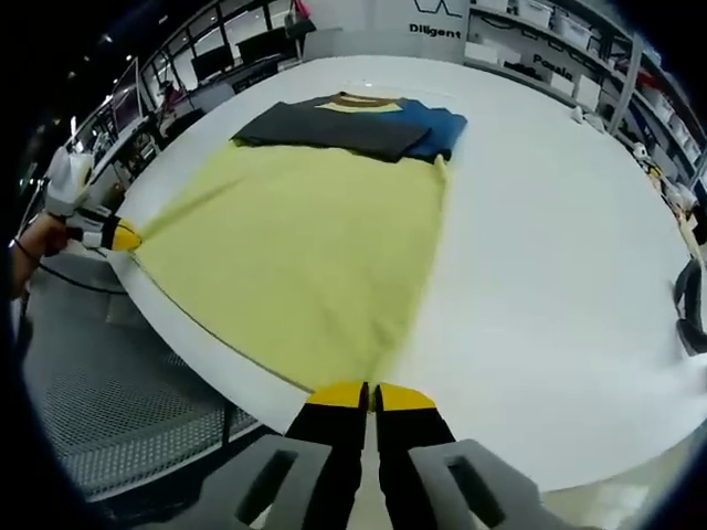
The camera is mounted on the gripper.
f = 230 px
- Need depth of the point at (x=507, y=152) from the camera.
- The point at (x=507, y=152) sits about 24.0 cm away.
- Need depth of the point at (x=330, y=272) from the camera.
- The point at (x=330, y=272) sits about 16.6 cm away.
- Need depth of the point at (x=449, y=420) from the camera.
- The point at (x=449, y=420) sits about 11.3 cm away.
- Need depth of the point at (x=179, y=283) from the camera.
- The point at (x=179, y=283) sits about 17.2 cm away.
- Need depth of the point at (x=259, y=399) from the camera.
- The point at (x=259, y=399) sits about 12.5 cm away.
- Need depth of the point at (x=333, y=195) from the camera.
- The point at (x=333, y=195) sits about 20.4 cm away.
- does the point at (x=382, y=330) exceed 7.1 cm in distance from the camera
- Yep
